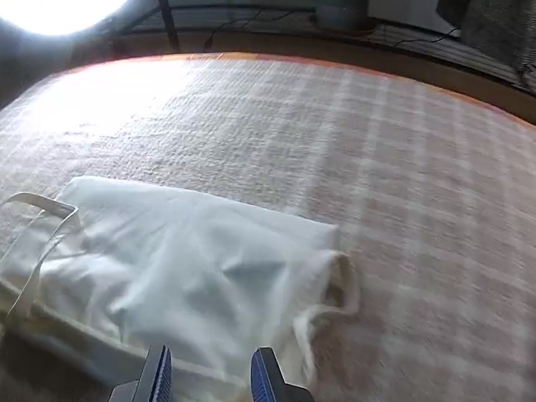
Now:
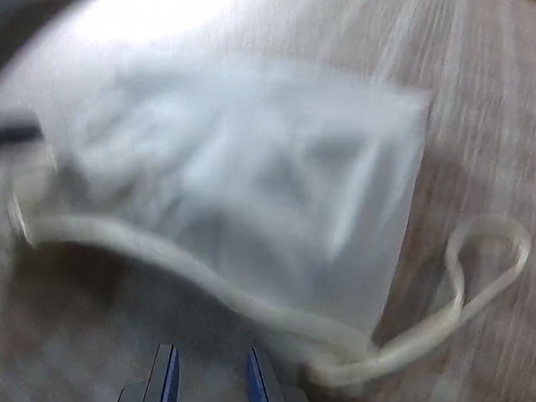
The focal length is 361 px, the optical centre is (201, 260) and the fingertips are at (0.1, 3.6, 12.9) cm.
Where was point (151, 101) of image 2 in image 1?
[94, 216]
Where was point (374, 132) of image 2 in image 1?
[287, 264]
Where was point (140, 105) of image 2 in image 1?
[84, 219]
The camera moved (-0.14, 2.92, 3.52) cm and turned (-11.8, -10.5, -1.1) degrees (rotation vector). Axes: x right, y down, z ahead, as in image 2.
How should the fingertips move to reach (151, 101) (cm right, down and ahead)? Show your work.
In image 1: (94, 216)
Lens distortion: too large to triangulate
Estimated depth ≈ 23.8 cm
Right of the camera ≈ -3.6 cm
Down from the camera ≈ -11.4 cm
From the fingertips = (right, down, depth) - fingertips = (-3.6, -11.4, 23.8) - (0.1, 3.6, 12.9) = (-3.7, -15.0, 10.9) cm
Between the fingers? no
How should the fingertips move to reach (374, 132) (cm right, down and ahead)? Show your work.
In image 1: (287, 264)
Lens distortion: too large to triangulate
Estimated depth ≈ 14.9 cm
Right of the camera ≈ 8.2 cm
Down from the camera ≈ -6.1 cm
From the fingertips = (right, down, depth) - fingertips = (8.2, -6.1, 14.9) - (0.1, 3.6, 12.9) = (8.1, -9.7, 2.0) cm
Between the fingers? no
